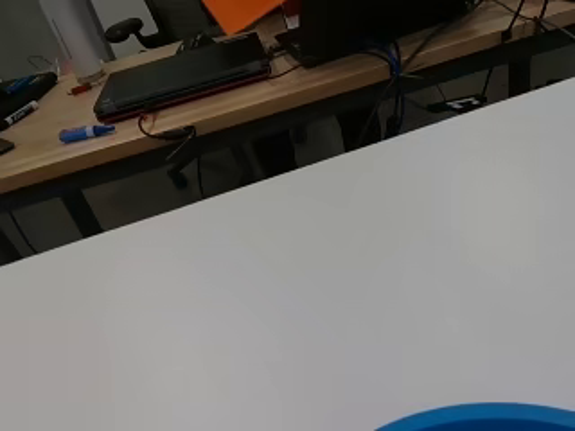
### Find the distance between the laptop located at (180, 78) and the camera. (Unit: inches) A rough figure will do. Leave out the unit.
44

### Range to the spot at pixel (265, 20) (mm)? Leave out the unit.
1437

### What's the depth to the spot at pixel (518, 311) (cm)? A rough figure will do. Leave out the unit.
35

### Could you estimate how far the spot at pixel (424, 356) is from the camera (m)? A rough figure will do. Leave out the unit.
0.34

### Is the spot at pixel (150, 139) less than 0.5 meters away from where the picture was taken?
no

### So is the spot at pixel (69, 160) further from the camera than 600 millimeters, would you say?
yes

